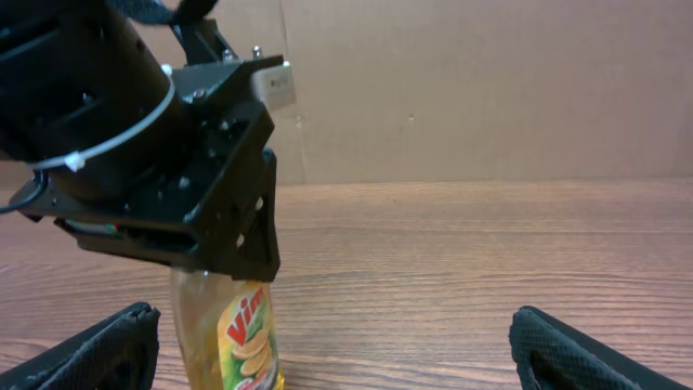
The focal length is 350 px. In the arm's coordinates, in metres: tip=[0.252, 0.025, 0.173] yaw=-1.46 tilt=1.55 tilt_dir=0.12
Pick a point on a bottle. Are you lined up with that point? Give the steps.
Bottle: at (222, 304)
Spot straight below the gripper: below the image
Offset right in the image: about -0.069 m
Offset up in the image: about 0.069 m
Image right, in the arm's axes = (cos(yaw), sin(yaw)) = (cos(-1.46), sin(-1.46)) = (0.111, -0.994)
Image up, in the arm's axes = (-sin(yaw), cos(yaw)) = (0.994, 0.111)
Move = offset right * image right + offset up * image up = -0.069 * (0.111, -0.994) + 0.069 * (0.994, 0.111) = (0.061, 0.076) m
Target = tip + move = (0.252, 0.025) + (0.061, 0.076) = (0.313, 0.101) m
Length of the move = sqrt(0.061^2 + 0.076^2) = 0.097 m
Lined up (within 0.02 m)? 0.097 >= 0.02, so no
